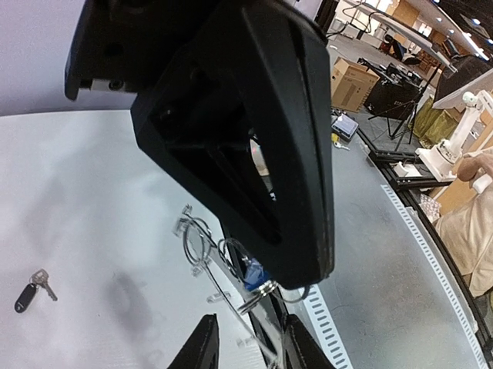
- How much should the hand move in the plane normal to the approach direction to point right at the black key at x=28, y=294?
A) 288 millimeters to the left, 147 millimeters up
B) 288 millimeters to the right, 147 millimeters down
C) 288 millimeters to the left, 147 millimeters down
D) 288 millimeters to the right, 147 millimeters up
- C
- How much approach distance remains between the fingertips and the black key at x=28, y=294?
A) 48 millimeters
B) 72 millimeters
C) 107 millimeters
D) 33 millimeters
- C
